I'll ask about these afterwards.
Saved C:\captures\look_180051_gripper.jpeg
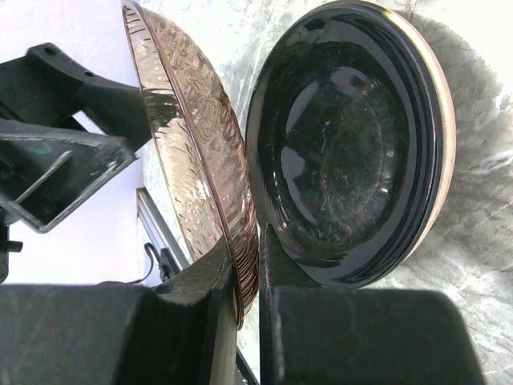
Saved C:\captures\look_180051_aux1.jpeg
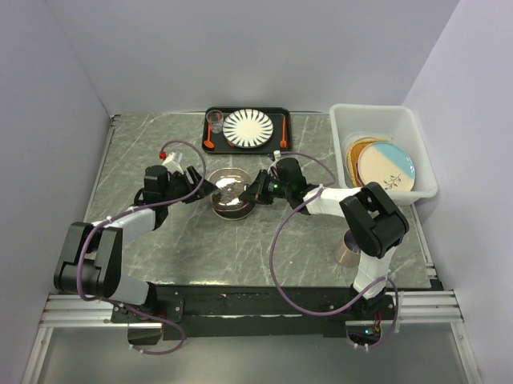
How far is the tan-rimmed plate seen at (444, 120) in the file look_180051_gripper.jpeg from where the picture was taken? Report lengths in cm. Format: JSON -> {"result_cm": 11.5}
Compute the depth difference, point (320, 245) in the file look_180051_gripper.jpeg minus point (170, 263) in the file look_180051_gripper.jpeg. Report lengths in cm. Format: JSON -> {"result_cm": -35.7}
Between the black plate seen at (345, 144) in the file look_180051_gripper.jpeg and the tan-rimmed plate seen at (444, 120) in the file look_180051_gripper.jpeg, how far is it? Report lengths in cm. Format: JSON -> {"result_cm": 6.3}
